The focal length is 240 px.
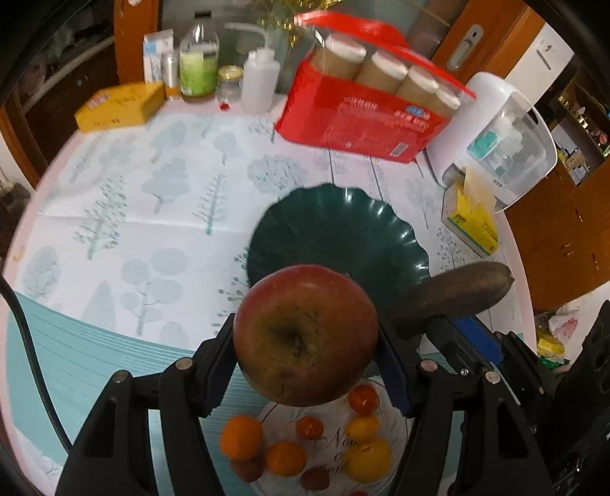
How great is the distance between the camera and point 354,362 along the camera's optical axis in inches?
3.14

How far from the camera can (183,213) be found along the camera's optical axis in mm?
258

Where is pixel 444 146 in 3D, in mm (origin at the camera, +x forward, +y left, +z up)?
(381, -291, 231)

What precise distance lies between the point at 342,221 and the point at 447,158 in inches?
11.50

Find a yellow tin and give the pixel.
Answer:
(117,107)

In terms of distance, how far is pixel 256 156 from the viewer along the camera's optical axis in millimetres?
326

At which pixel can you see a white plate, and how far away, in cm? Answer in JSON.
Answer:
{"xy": [327, 450], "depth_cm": 19.2}

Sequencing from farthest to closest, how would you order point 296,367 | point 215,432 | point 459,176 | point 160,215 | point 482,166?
point 459,176 → point 482,166 → point 160,215 → point 215,432 → point 296,367

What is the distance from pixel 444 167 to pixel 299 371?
0.484 metres

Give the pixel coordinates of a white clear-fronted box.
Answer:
(503,140)

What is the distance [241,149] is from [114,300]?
27.5cm

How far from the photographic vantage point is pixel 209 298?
0.230m

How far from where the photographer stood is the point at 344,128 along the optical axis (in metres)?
0.323

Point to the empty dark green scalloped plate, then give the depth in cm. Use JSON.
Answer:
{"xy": [343, 232], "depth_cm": 29.8}

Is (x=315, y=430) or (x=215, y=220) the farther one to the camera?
(x=215, y=220)

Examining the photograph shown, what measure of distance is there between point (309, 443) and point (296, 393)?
184 mm

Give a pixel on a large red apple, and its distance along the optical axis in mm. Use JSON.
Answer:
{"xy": [305, 339], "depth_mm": 79}

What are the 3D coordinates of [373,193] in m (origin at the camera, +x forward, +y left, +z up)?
(0.358, -0.112, 0.105)

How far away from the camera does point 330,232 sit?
294 millimetres

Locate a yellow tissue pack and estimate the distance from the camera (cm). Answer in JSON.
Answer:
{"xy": [473, 221], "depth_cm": 34.3}

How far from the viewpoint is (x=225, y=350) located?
85 mm

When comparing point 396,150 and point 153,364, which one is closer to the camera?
point 153,364

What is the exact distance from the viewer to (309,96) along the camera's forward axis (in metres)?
0.265
